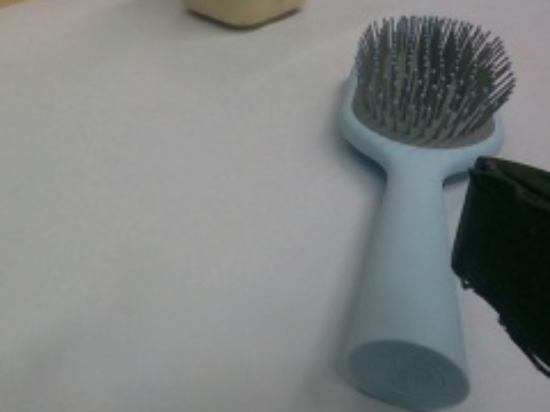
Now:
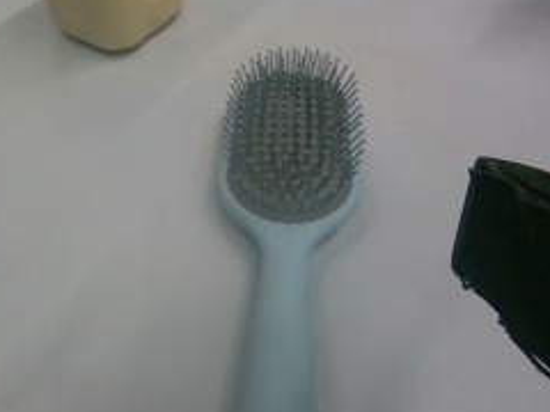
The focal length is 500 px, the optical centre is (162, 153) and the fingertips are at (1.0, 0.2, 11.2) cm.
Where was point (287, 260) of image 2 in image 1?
[418, 179]
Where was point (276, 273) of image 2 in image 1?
[403, 191]
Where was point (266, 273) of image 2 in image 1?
[392, 192]
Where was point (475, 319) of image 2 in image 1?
out of view
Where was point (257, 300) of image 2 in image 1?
[379, 223]
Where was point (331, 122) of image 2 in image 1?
[472, 69]
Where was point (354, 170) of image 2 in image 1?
[497, 112]
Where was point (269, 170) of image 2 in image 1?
[400, 99]
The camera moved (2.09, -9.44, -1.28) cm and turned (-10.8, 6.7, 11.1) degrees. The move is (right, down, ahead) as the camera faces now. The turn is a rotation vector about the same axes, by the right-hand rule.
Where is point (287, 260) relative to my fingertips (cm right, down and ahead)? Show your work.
Match in image 1: (418, 179)
Lens distortion: small
With the camera's turn undone = (418, 179) rotated by (10.8, -6.7, -11.1) degrees = (343, 43)
Disparity in y = 43 - 260 = -217 px
Pixels from centre = 43 - 153 = -110 px
Depth = (focal length * move down - pixels from centre * move ahead) / disparity = (500 * (-9.44) - (-110) * (-1.28)) / (-217) = (-4720 - 140.8) / (-217) = -4860.8 / (-217) = 22.4 cm
Right of the camera = (x - centre x) * depth / focal length = (287 - 162) * 22.4 / 500 = 5.6 cm
Down from the camera = (y - centre y) * depth / focal length = (260 - 153) * 22.4 / 500 = 4.8 cm
From the fingertips = (right, down, depth) - fingertips = (5.6, 4.8, 22.4) - (1.0, 0.2, 11.2) = (4.6, 4.6, 11.2) cm
Would the fingertips close on that exact spot? no
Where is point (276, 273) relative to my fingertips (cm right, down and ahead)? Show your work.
Match in image 1: (403, 191)
Lens distortion: small
With the camera's turn undone = (403, 191) rotated by (10.8, -6.7, -11.1) degrees = (331, 57)
Disparity in y = 57 - 273 = -216 px
Pixels from centre = 57 - 153 = -96 px
Depth = (focal length * move down - pixels from centre * move ahead) / disparity = (500 * (-9.44) - (-96) * (-1.28)) / (-216) = (-4720 - 122.88) / (-216) = -4842.88 / (-216) = 22.4 cm
Right of the camera = (x - centre x) * depth / focal length = (276 - 162) * 22.4 / 500 = 5.1 cm
Down from the camera = (y - centre y) * depth / focal length = (273 - 153) * 22.4 / 500 = 5.4 cm
From the fingertips = (right, down, depth) - fingertips = (5.1, 5.4, 22.4) - (1.0, 0.2, 11.2) = (4.1, 5.2, 11.2) cm
Would the fingertips close on that exact spot? no
